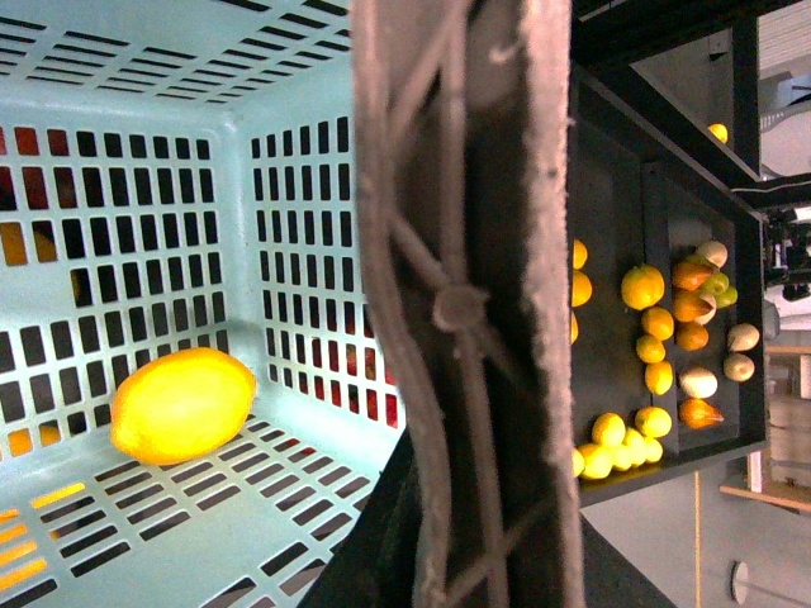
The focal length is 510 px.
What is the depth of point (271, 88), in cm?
27.7
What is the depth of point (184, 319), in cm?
32.1
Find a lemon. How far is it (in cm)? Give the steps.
Pixel: (181, 405)
Endpoints: (165, 355), (199, 456)
Apparent span = √((199 − 165)² + (456 − 355)²) = 107 px
True span ≈ 6.1 cm
Depth = focal length × true span ÷ apparent span = 510 × 6.1 ÷ 107 = 29.1 cm
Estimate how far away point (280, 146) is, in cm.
30.3
